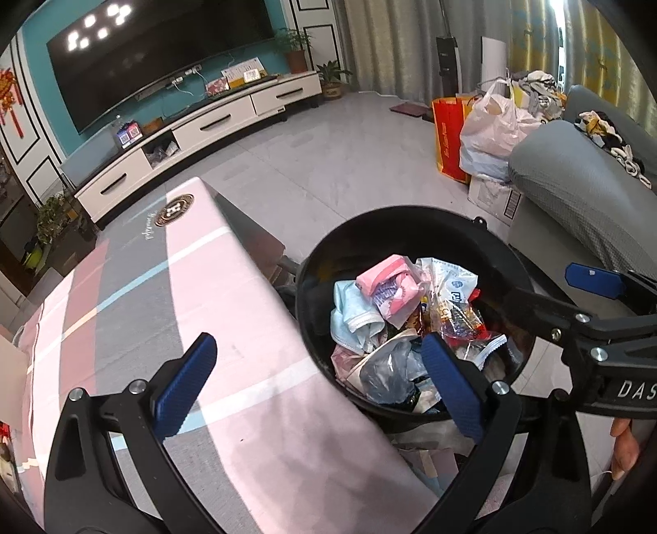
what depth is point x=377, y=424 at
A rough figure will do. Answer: About 0.15 metres from the camera.
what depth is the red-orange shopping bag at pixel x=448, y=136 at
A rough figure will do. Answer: About 0.81 metres from the camera.
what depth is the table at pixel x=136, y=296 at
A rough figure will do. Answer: About 0.26 metres from the camera.
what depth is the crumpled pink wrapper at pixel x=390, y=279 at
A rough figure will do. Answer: About 0.21 metres from the camera.
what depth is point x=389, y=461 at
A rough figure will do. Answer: About 0.12 metres from the camera.
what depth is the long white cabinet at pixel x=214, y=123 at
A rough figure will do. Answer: About 1.42 metres from the camera.
